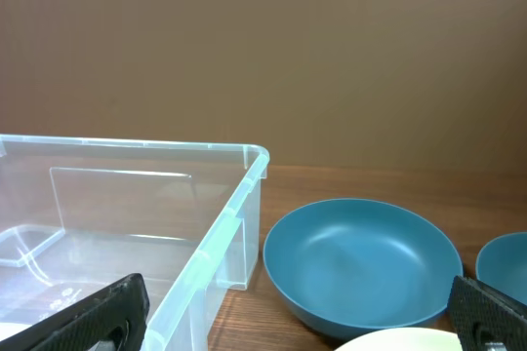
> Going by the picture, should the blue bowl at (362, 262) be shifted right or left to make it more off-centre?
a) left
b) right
b
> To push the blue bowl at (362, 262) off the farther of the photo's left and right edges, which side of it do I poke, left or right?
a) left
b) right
b
